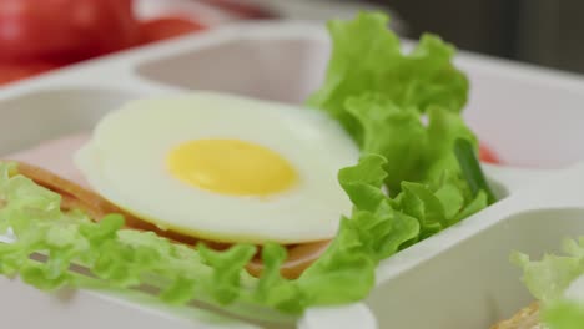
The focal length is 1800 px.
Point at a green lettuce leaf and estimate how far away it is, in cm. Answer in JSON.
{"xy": [387, 71], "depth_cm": 63.8}
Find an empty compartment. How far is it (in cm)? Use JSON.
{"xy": [247, 67], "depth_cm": 77.2}
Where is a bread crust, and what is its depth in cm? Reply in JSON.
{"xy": [132, 222], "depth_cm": 55.8}
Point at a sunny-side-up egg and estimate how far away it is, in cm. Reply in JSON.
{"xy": [222, 167], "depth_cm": 57.7}
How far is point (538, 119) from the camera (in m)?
0.714
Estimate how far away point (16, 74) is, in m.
0.727
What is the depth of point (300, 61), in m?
0.773
